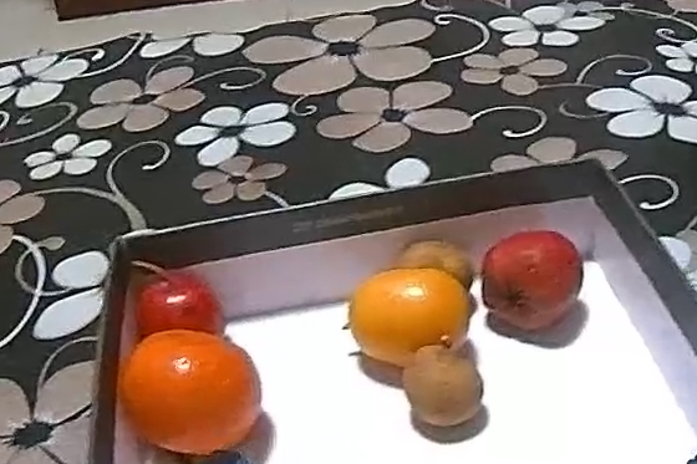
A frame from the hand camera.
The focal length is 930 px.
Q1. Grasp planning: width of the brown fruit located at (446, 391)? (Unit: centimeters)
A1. Just about 2.3 centimeters.

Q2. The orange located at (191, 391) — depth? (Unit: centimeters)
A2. Roughly 25.4 centimeters.

